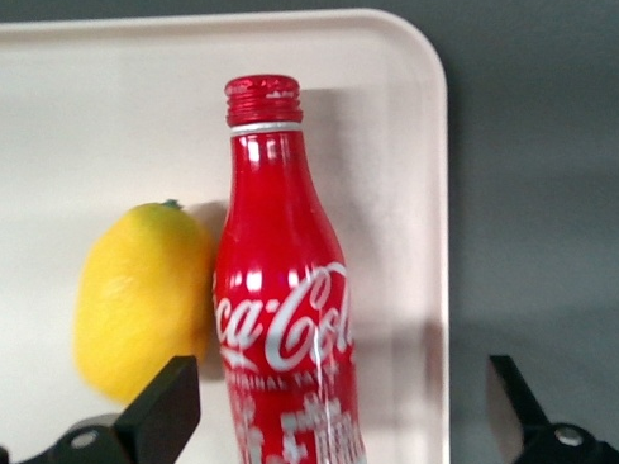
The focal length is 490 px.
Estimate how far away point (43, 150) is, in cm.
22.1
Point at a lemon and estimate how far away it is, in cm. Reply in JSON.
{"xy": [143, 311], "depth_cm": 17.3}
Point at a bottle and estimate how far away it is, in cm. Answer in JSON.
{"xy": [281, 297], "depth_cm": 15.7}
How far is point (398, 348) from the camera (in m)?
0.219
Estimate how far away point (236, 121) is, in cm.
16.7
